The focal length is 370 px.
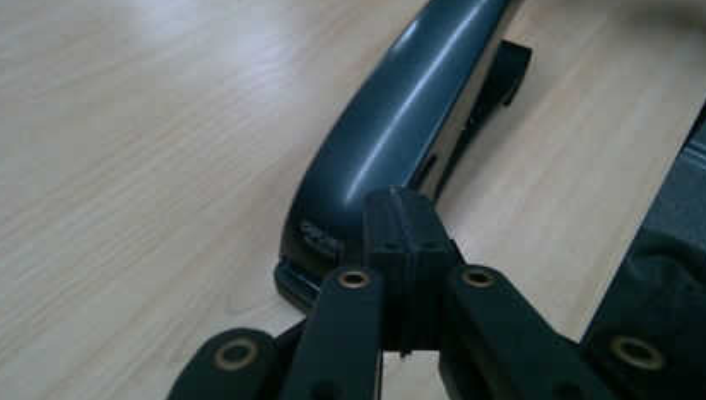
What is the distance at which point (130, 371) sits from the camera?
161mm

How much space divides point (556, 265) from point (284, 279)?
132 mm

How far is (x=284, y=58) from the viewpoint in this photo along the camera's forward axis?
11.03 inches

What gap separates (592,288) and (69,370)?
0.791 ft

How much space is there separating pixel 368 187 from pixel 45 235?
185 millimetres

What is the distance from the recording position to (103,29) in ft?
1.007

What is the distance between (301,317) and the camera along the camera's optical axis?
172 mm

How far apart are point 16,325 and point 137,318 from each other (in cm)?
5.6

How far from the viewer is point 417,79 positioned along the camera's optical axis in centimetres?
14.7

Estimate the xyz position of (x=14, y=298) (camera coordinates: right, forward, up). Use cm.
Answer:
(-16.5, 18.1, -4.8)

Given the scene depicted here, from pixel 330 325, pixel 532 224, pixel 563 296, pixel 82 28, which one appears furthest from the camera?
pixel 82 28

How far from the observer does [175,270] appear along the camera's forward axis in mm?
187

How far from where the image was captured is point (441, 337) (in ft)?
0.261

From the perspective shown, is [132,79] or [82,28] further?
[82,28]

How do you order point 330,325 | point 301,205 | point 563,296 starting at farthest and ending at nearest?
point 563,296 > point 301,205 > point 330,325

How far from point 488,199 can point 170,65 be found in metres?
0.247

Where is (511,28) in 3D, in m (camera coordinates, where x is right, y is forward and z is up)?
(0.128, 0.296, 0.138)

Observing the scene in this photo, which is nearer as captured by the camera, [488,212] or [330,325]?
[330,325]

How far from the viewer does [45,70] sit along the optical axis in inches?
10.95

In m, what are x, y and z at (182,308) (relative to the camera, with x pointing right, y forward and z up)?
(-0.081, 0.176, -0.052)

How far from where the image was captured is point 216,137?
237 millimetres

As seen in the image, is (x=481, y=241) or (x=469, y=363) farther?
(x=481, y=241)

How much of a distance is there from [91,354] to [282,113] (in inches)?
6.55
